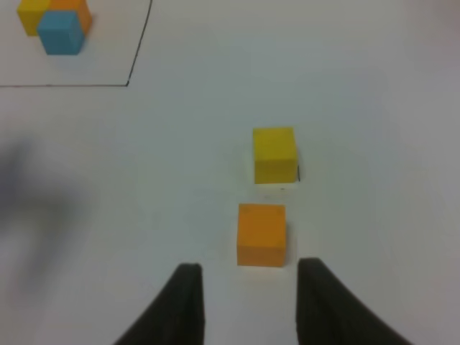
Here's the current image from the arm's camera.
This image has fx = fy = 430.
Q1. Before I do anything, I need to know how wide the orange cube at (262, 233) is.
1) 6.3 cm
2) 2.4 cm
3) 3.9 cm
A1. 3) 3.9 cm

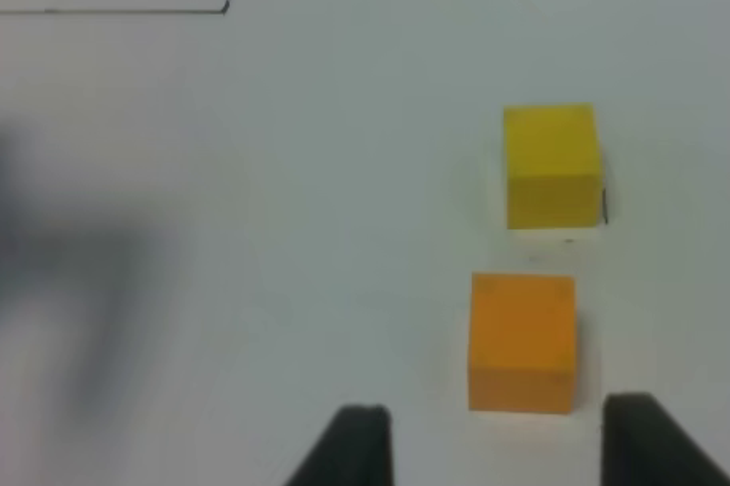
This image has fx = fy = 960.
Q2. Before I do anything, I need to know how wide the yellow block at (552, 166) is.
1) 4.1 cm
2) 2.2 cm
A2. 1) 4.1 cm

